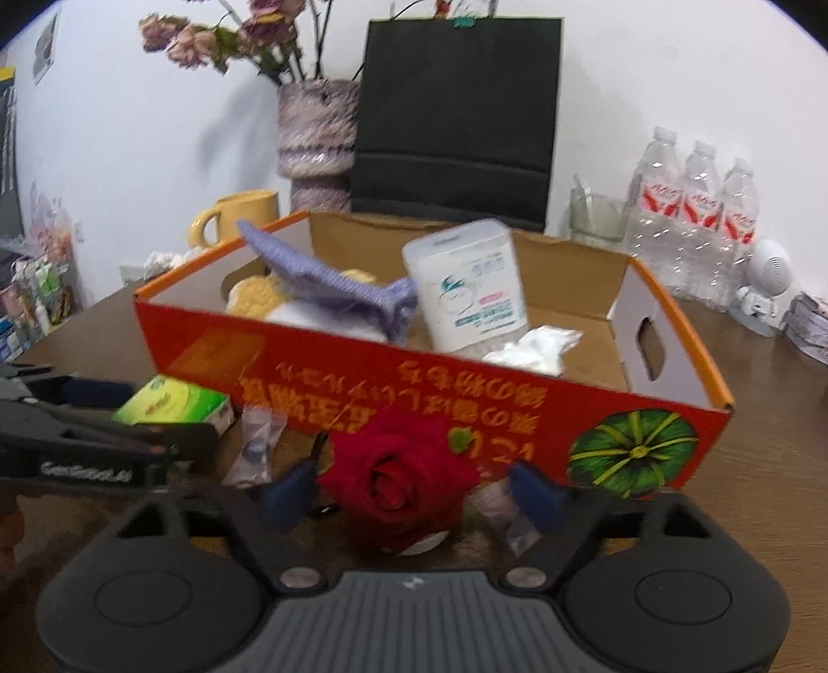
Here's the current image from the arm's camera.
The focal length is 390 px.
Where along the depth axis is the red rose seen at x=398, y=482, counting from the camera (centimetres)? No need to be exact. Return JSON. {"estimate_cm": 13}
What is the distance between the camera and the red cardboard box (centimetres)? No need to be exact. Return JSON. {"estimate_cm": 13}
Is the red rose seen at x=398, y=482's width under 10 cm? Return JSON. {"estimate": true}
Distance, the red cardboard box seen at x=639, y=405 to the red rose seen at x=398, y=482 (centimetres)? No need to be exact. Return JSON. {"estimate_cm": 10}
